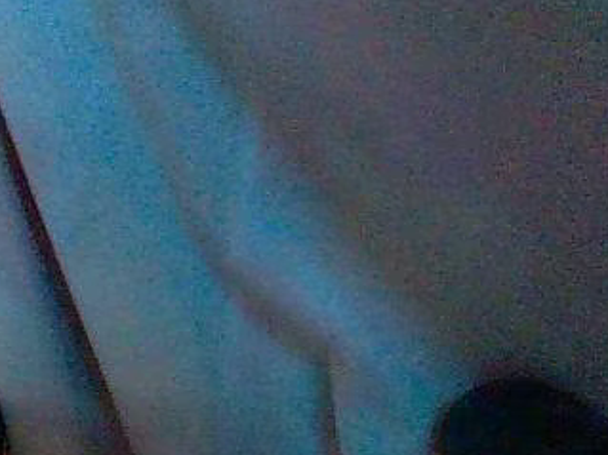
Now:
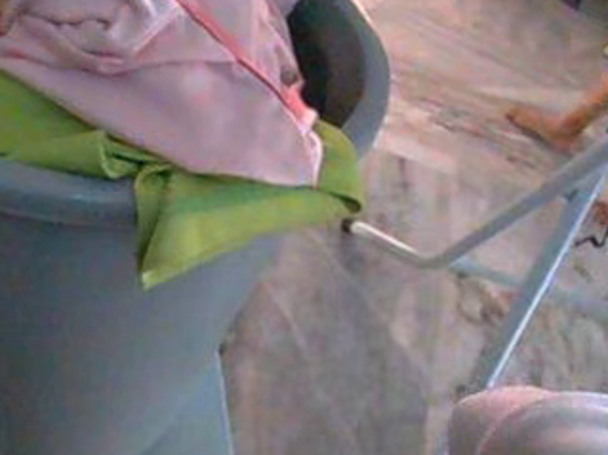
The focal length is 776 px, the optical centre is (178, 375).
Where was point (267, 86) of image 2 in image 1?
hidden
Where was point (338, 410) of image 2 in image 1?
hidden
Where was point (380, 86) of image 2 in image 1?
hidden
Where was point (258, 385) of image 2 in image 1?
hidden
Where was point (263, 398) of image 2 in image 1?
hidden
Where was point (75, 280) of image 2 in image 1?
out of view
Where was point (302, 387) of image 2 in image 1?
hidden
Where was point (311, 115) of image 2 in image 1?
hidden
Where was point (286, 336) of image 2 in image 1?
hidden
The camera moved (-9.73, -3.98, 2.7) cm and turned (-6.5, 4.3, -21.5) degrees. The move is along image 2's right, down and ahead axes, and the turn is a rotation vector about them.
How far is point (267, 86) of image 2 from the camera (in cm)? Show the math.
Same point in image 1: hidden, so can't triangulate
Estimated depth ≈ 31.4 cm
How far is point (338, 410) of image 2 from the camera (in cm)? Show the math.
Same point in image 1: hidden, so can't triangulate
Estimated depth ≈ 102.5 cm
